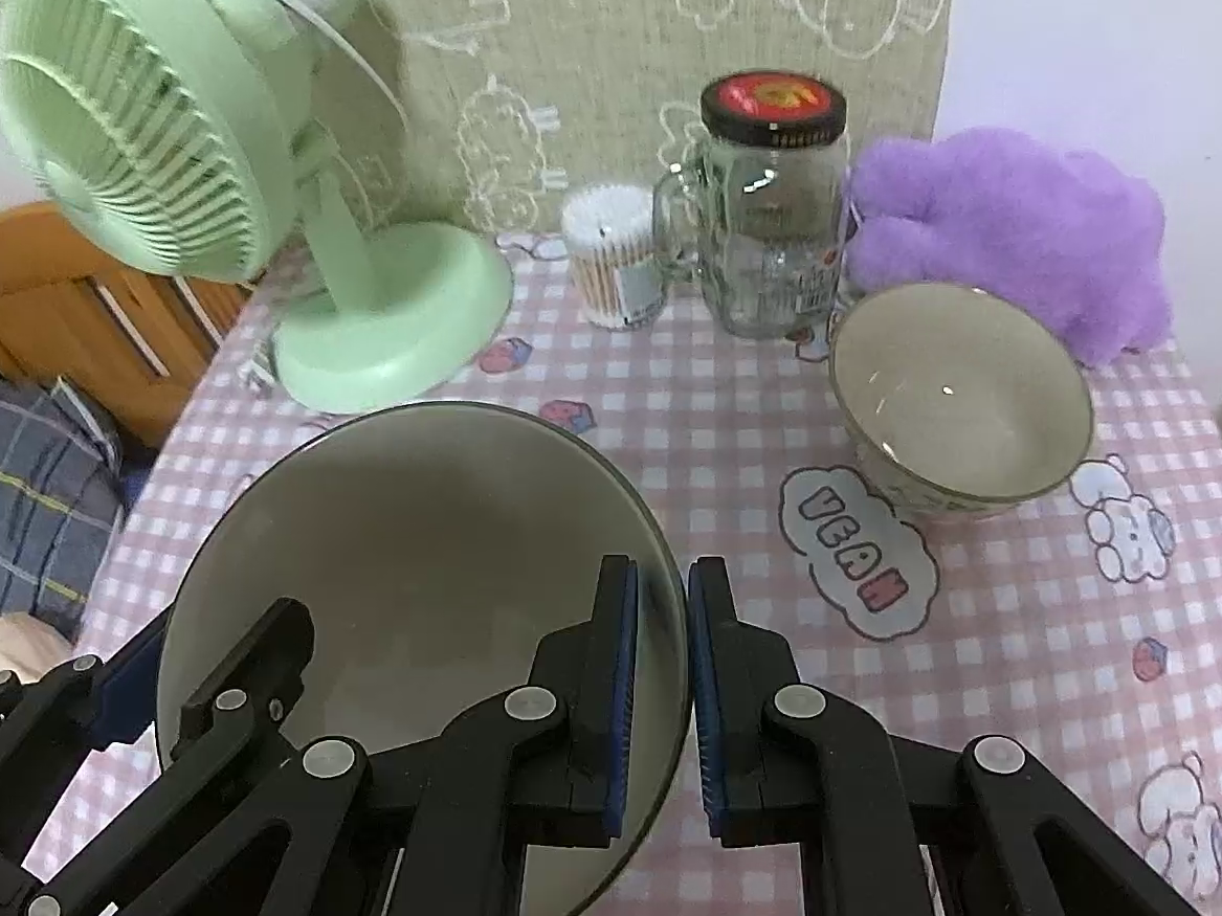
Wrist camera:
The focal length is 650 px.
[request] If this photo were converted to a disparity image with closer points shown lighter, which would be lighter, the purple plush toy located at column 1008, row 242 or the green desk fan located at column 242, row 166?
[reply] the green desk fan
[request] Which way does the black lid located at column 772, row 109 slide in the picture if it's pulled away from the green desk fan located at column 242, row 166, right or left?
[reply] right
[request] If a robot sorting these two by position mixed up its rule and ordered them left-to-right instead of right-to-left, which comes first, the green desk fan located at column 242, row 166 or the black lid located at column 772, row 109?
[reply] the green desk fan
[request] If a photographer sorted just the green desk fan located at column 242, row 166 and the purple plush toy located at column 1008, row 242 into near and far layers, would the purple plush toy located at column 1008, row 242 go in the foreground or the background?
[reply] the background
